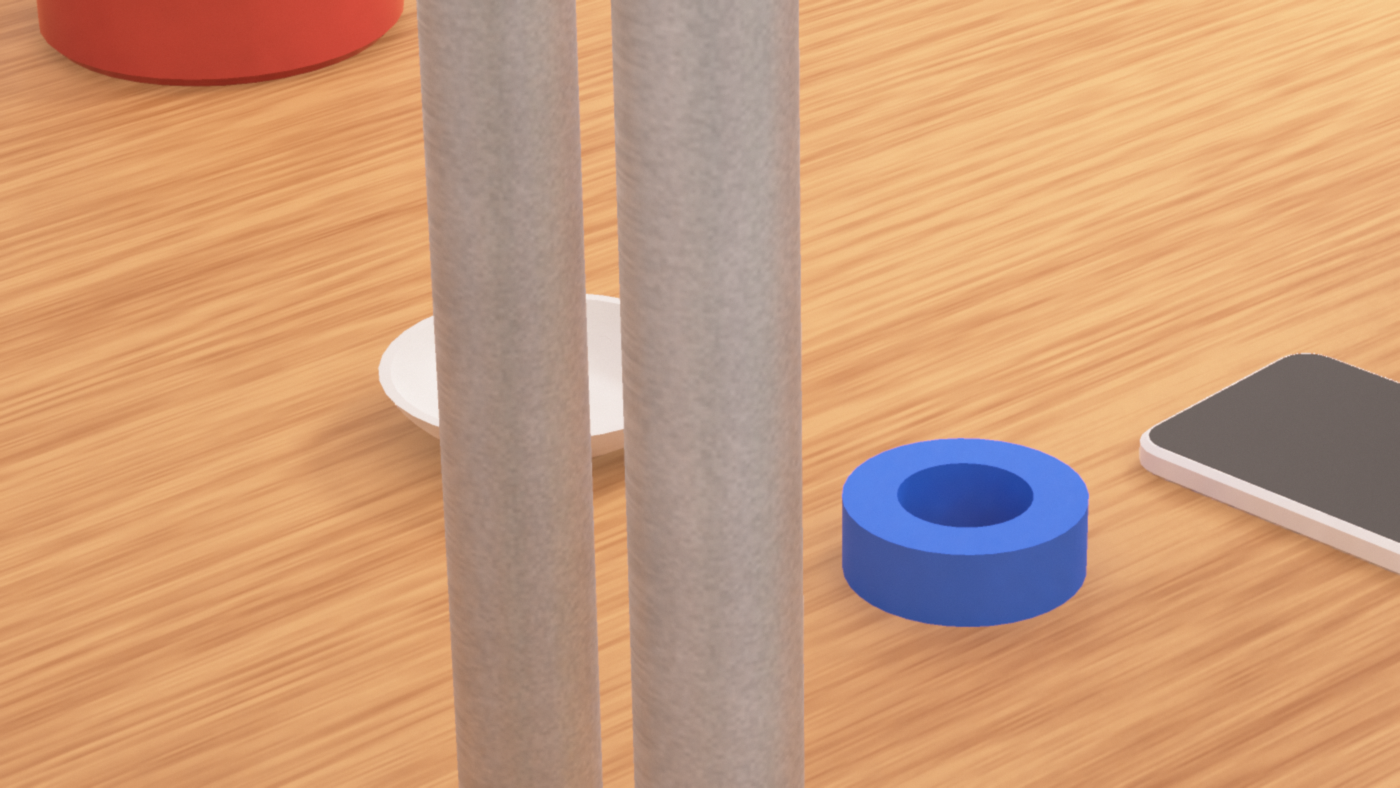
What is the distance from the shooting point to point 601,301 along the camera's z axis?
3.361 ft

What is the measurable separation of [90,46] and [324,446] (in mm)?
266

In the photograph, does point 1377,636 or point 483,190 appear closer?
point 483,190

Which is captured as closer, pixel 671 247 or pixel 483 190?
pixel 671 247

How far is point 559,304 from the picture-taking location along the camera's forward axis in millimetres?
680

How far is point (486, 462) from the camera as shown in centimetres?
69.1

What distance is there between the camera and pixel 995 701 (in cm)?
87.6

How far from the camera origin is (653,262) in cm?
57.1

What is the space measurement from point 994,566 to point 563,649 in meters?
0.210

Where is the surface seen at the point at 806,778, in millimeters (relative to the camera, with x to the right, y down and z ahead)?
(23, 83, 849)

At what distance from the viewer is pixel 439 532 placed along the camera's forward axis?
0.950m

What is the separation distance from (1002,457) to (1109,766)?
0.363ft

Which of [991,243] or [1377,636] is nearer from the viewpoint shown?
[1377,636]

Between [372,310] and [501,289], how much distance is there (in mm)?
391

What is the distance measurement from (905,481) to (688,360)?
1.179 ft

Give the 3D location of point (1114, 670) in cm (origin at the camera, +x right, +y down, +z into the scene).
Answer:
(9.3, 6.2, 88.7)

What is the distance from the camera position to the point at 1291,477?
0.950 m

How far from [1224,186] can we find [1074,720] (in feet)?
0.974

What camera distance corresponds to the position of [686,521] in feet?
1.928

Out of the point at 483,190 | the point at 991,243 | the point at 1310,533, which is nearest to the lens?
the point at 483,190

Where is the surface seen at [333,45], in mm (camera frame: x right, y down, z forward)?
(-113, -107, 1213)

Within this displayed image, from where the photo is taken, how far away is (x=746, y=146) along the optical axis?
56.1cm

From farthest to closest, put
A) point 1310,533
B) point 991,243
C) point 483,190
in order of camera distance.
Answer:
point 991,243, point 1310,533, point 483,190
